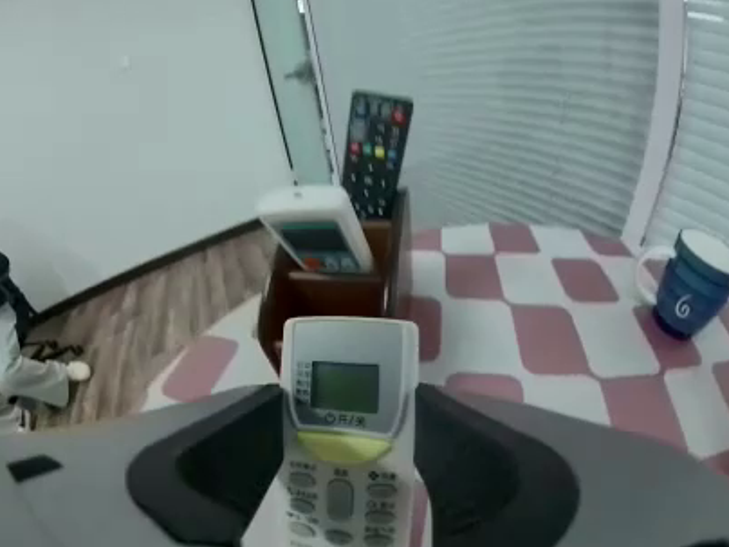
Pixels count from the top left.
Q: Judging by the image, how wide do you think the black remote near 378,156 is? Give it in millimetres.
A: About 47 millimetres.
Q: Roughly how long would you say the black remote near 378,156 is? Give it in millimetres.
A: It's about 104 millimetres long.
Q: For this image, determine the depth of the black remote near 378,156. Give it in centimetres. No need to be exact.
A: Roughly 21 centimetres from the viewpoint.
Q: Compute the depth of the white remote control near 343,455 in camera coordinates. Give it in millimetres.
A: Somewhere near 83 millimetres.
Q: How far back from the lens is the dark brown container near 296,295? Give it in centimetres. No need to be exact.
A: Looks like 23 centimetres.
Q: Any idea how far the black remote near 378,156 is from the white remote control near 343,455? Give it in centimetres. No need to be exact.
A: It comes to 20 centimetres.
